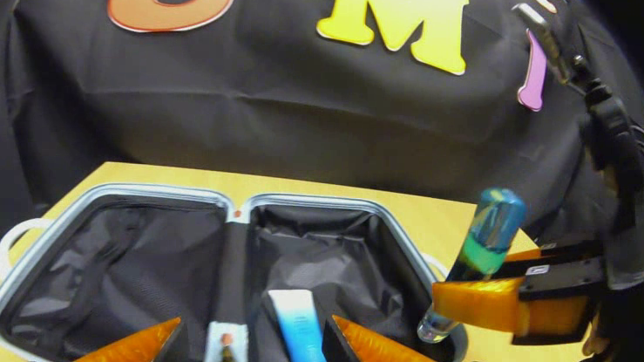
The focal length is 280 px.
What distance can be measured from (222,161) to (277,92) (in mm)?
201

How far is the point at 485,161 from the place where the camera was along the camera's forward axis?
701mm

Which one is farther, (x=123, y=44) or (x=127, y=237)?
(x=123, y=44)

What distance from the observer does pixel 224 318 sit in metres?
0.185

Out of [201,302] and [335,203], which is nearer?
[201,302]

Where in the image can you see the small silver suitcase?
(9, 288)

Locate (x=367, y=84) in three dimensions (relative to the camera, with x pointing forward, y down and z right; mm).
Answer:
(541, -225, 101)

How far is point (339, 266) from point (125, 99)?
0.533m

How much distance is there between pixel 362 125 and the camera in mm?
582

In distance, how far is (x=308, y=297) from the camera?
11.36 inches

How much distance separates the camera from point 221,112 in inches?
20.13

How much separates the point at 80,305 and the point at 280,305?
21.3 centimetres

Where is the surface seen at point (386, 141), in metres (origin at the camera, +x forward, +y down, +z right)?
(0.612, -0.101, 0.147)

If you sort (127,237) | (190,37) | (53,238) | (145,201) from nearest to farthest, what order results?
1. (53,238)
2. (127,237)
3. (145,201)
4. (190,37)

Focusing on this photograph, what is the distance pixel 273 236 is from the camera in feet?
1.285

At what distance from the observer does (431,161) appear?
2.174 feet

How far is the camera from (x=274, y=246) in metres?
0.373

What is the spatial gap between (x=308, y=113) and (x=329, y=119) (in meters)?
0.046
